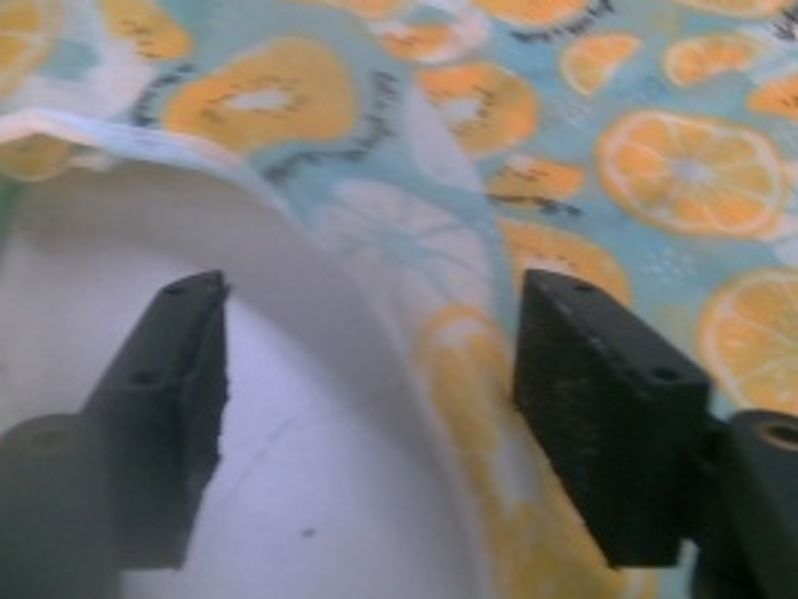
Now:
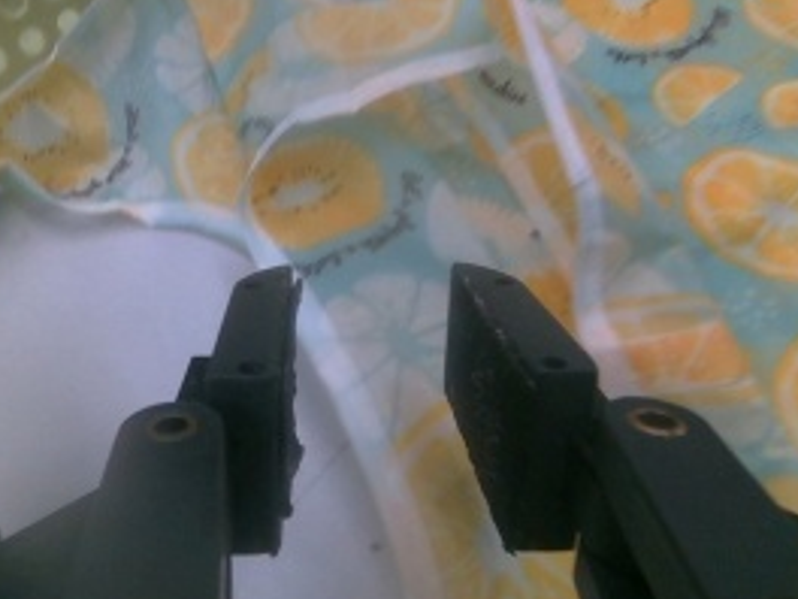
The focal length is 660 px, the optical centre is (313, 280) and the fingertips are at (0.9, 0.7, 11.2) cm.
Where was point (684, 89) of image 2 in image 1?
[588, 60]
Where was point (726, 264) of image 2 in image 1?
[644, 227]
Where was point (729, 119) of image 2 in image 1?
[634, 84]
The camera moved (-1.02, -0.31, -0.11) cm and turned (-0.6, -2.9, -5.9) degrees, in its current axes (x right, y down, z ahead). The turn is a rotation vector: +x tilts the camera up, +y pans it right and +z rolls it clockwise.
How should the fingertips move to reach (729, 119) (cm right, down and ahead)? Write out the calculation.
Match in image 1: (634, 84)
Lens distortion: small
With the camera's turn undone = (634, 84) rotated by (0.6, 2.9, 5.9) degrees = (697, 108)
Disparity in x = 697 - 729 = -32 px
Pixels from centre = 697 - 313 = 384 px
Depth = (focal length × move right - pixels from centre × move ahead) / disparity = (660 × (-1.02) - 384 × (-0.11)) / (-32) = (-673.2 - (-42.24)) / (-32) = -630.96 / (-32) = 19.7 cm
Right of the camera ≈ 12.6 cm
Down from the camera ≈ -4.9 cm
From the fingertips = (right, down, depth) - fingertips = (12.6, -4.9, 19.7) - (0.9, 0.7, 11.2) = (11.7, -5.6, 8.5) cm
Between the fingers? no
